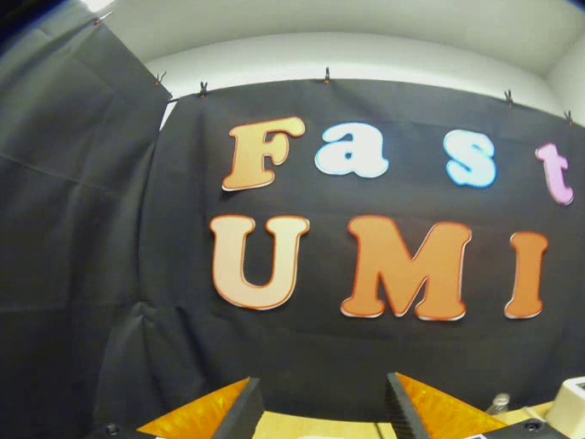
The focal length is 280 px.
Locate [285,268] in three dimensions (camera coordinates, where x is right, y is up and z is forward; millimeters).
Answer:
(-21, -159, 756)

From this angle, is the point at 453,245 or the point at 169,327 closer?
the point at 453,245

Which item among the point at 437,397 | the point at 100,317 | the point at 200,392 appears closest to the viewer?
the point at 437,397

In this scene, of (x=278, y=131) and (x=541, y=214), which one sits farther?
(x=278, y=131)

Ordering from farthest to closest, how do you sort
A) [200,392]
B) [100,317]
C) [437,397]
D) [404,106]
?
[404,106]
[200,392]
[100,317]
[437,397]

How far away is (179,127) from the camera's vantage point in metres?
1.074

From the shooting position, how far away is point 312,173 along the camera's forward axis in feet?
2.760

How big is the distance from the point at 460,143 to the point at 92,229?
3.918 ft

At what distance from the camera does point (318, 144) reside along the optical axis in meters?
0.880

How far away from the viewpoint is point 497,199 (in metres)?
0.661

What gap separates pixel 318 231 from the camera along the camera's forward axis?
2.538 feet

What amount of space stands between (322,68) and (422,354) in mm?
1432

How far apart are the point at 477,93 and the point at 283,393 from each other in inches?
58.80

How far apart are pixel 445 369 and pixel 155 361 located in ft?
2.982

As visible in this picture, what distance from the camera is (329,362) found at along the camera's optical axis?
0.673 metres

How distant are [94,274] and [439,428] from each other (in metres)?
0.830

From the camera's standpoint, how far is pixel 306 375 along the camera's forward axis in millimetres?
679

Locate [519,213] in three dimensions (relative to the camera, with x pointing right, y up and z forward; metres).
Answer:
(0.704, 0.053, 0.629)

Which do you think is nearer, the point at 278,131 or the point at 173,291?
the point at 173,291

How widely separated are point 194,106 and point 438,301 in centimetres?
133.0

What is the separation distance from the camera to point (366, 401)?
1.998ft

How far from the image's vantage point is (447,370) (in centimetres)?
57.2

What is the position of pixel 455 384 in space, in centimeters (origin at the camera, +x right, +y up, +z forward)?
(48.3, -54.3, 55.0)
